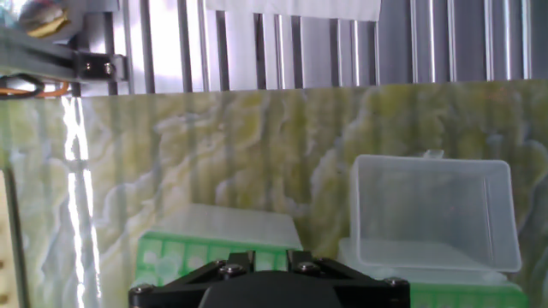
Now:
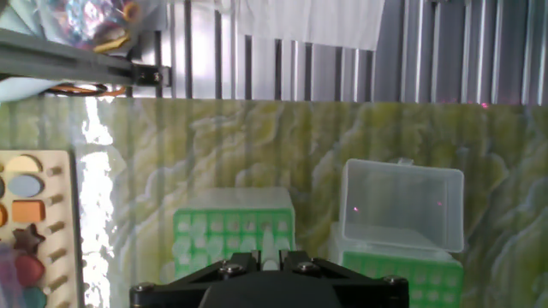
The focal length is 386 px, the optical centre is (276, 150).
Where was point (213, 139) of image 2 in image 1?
[185, 143]
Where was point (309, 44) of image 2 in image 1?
[296, 18]
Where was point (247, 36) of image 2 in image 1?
[218, 12]
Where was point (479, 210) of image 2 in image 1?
[521, 211]
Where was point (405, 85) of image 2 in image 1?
[418, 61]
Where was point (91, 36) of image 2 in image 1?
[16, 17]
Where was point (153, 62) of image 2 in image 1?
[104, 51]
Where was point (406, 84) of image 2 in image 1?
[419, 60]
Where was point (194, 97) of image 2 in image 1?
[157, 91]
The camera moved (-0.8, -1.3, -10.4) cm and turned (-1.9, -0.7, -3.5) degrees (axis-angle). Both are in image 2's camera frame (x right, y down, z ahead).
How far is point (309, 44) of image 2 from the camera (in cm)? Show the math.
Same point in image 1: (296, 18)
Lens distortion: small
Corrected for the turn = (296, 18) rotated by (1.9, 0.7, 3.5) degrees = (310, 5)
Disparity in y = 5 − 44 = -39 px
Pixels from centre = 5 − 150 = -145 px
Depth = (focal length × move down − pixels from centre × move ahead) ÷ disparity = (386 × (-1.3) − (-145) × (-10.4)) ÷ (-39) = (-501.8 − 1508) ÷ (-39) = -2009.8 ÷ (-39) = 51.5 cm
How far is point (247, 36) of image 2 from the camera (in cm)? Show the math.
Same point in image 1: (218, 12)
Lens distortion: small
Corrected for the turn = (218, 12) rotated by (1.9, 0.7, 3.5) degrees = (231, -6)
Disparity in y = -6 − 36 = -42 px
Pixels from centre = -6 − 150 = -156 px
Depth = (focal length × move down − pixels from centre × move ahead) ÷ disparity = (386 × (-1.3) − (-156) × (-10.4)) ÷ (-42) = (-501.8 − 1622.4) ÷ (-42) = -2124.2 ÷ (-42) = 50.6 cm
